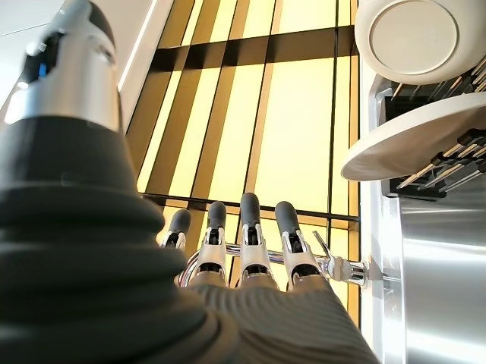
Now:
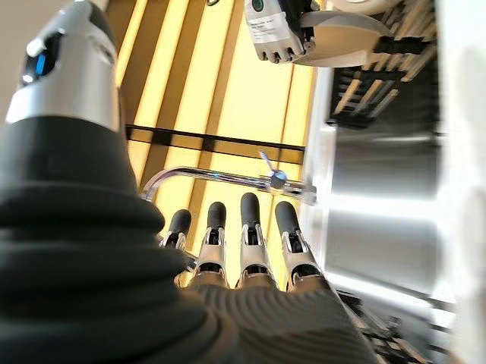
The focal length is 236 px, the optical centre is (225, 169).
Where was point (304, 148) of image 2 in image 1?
[357, 218]
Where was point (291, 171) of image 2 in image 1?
[348, 248]
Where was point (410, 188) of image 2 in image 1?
out of view
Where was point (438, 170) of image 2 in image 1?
out of view
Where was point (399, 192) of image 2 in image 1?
out of view
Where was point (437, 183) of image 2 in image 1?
out of view
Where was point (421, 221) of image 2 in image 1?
out of view
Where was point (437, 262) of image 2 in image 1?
out of view
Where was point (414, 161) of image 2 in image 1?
out of view
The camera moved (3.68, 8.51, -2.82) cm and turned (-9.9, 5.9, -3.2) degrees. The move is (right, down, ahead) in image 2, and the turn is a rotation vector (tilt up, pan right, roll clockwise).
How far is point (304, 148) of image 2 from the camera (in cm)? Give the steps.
Match in image 1: (357, 218)
Lens distortion: small
Without the rotation = (357, 218) rotated by (9.9, -5.9, 3.2) degrees = (323, 181)
Shift in y = 181 - 148 = 33 px
Pixels from centre = 181 - 169 = 12 px
Depth = (focal length × move down - pixels from centre × move ahead) / shift = (236 × 8.51 - 12 × (-2.82)) / 33 = (2008.36 - (-33.84)) / 33 = 2042.2 / 33 = 61.9 cm
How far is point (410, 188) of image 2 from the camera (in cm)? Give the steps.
Match in image 1: out of view, so can't triangulate
Depth by eye ≈ 40.8 cm
